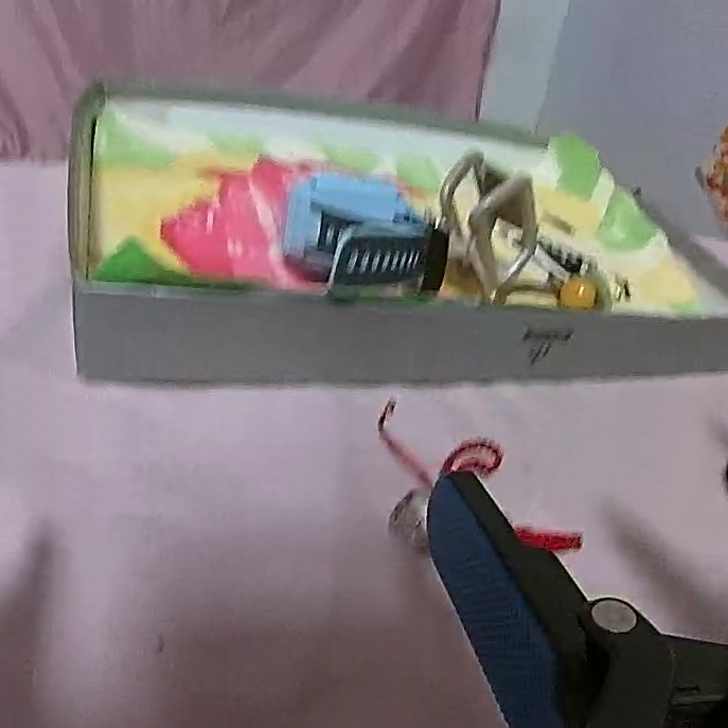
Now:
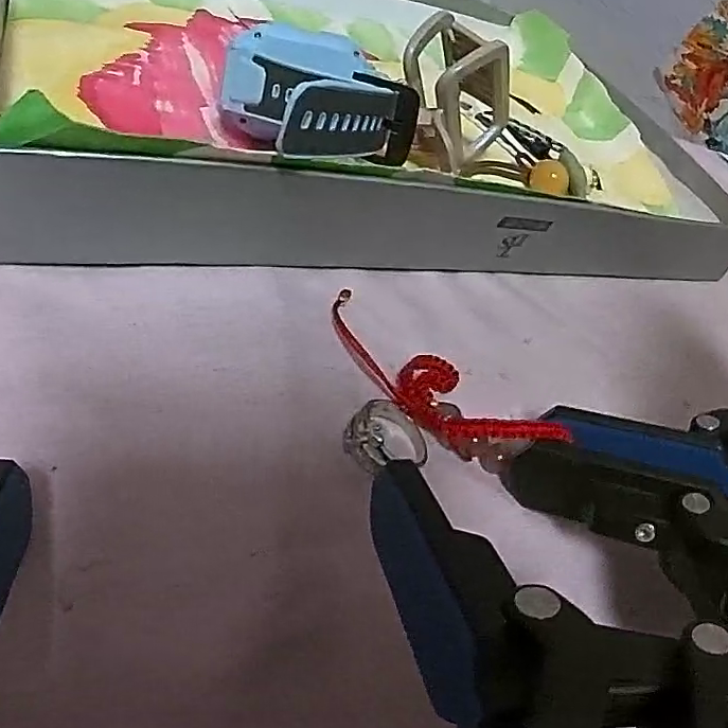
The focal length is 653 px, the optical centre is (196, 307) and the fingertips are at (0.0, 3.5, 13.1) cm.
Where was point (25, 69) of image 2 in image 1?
[112, 213]
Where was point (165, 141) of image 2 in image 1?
[237, 280]
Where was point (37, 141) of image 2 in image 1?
[132, 279]
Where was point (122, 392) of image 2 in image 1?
[201, 487]
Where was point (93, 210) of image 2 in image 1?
[180, 337]
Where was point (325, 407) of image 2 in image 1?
[372, 498]
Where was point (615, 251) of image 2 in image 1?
[637, 352]
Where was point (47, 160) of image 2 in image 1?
[143, 297]
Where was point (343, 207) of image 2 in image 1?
[388, 332]
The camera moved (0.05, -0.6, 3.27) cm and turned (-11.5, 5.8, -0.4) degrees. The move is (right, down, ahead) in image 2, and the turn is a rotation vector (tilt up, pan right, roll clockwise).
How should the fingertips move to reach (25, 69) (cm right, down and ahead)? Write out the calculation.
Match in image 1: (112, 213)
Lens distortion: too large to triangulate
Depth by eye ≈ 24.0 cm
Right of the camera ≈ -6.7 cm
Down from the camera ≈ -9.4 cm
Offset = (right, down, depth) − fingertips = (-6.7, -9.4, 24.0) − (0.0, 3.5, 13.1) = (-6.7, -12.9, 10.9) cm
Between the fingers? no
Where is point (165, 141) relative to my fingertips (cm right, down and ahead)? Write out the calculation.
Match in image 1: (237, 280)
Lens distortion: small
Corrected for the turn = (237, 280) rotated by (11.5, -5.8, 0.4) degrees = (171, 146)
Disparity in x = 171 − 165 = 6 px, too small to triangulate
Depth by eye ≈ 14.6 cm
Right of the camera = (x − centre x) × depth ÷ focal length = (165 − 196) × 14.6 ÷ 653 = -0.7 cm
Down from the camera = (y − centre y) × depth ÷ focal length = (141 − 307) × 14.6 ÷ 653 = -3.7 cm
Offset = (right, down, depth) − fingertips = (-0.7, -3.7, 14.6) − (0.0, 3.5, 13.1) = (-0.7, -7.2, 1.5) cm
Between the fingers? no
